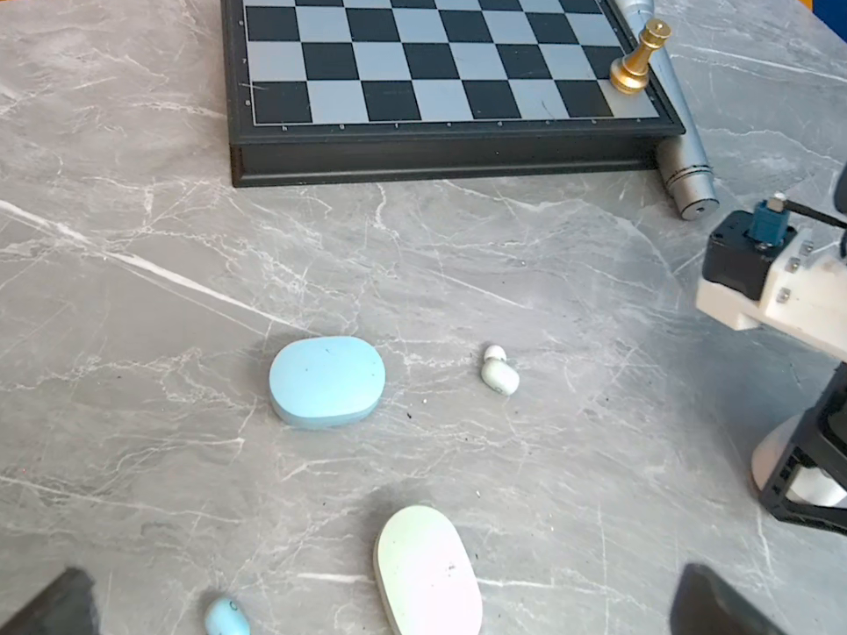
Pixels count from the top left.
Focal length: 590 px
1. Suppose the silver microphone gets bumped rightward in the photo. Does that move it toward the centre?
no
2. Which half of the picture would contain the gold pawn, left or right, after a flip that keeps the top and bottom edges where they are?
left
